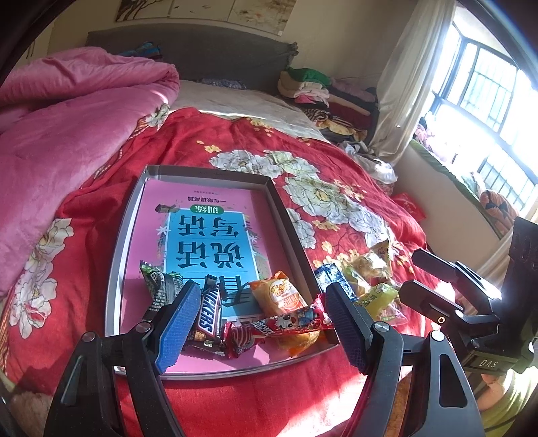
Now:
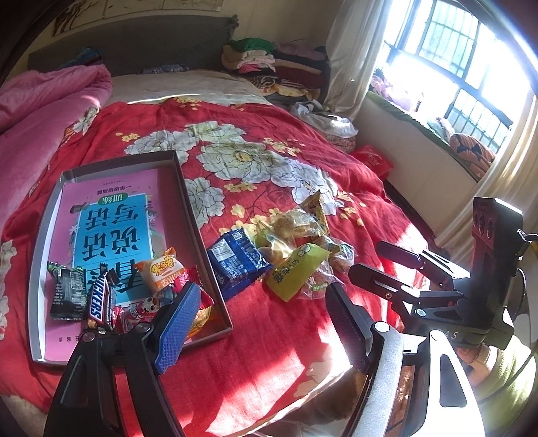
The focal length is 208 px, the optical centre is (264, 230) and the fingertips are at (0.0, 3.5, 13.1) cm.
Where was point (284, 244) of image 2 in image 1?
[365, 282]
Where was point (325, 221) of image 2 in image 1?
[390, 266]
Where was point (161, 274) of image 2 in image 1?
[280, 295]
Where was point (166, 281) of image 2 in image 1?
[285, 302]
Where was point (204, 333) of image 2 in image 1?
[309, 350]
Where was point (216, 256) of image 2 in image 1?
[320, 285]
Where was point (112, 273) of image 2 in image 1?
[220, 286]
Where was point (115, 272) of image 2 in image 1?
[222, 286]
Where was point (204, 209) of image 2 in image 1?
[299, 240]
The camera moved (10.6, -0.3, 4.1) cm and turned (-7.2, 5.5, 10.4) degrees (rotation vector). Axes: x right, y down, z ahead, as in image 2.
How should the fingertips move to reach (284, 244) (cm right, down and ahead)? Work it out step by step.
Match in image 1: (365, 282)
Lens distortion: too large to triangulate
Depth by eye ≈ 25.5 cm
Right of the camera = (x - centre x) × depth / focal length = (284 - 264) × 25.5 / 208 = 2.5 cm
Down from the camera = (y - centre y) × depth / focal length = (244 - 230) × 25.5 / 208 = 1.7 cm
From the fingertips = (right, down, depth) - fingertips = (2.5, 1.7, 25.5) - (0.0, 3.5, 13.1) = (2.5, -1.8, 12.4) cm
If I closed now, would that point be between the fingertips? no
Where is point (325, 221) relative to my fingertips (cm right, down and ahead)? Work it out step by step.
Match in image 1: (390, 266)
Lens distortion: too large to triangulate
Depth by eye ≈ 29.7 cm
Right of the camera ≈ 8.9 cm
Down from the camera ≈ -1.3 cm
From the fingertips = (right, down, depth) - fingertips = (8.9, -1.3, 29.7) - (0.0, 3.5, 13.1) = (8.9, -4.8, 16.6) cm
If I closed now, would that point be between the fingertips? no
